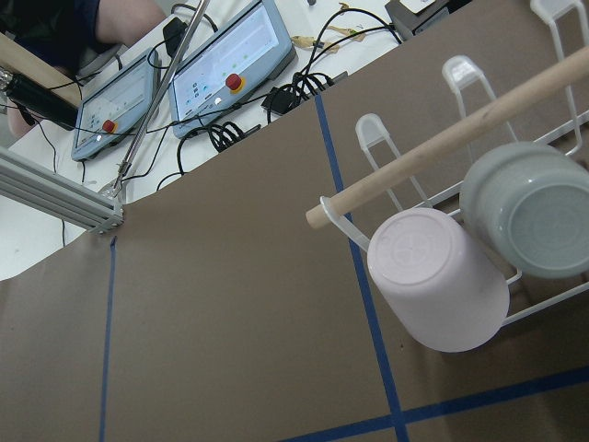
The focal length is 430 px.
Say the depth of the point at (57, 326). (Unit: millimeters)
The depth is 696 millimeters.

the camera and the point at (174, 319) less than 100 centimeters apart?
yep

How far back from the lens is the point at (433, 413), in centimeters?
Estimated at 35.0 centimeters.

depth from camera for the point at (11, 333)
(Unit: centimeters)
Approximately 76.8 centimeters.

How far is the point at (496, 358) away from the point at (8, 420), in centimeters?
approx 73.2 centimeters

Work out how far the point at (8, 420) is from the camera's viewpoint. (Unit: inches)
It's about 26.5 inches away.

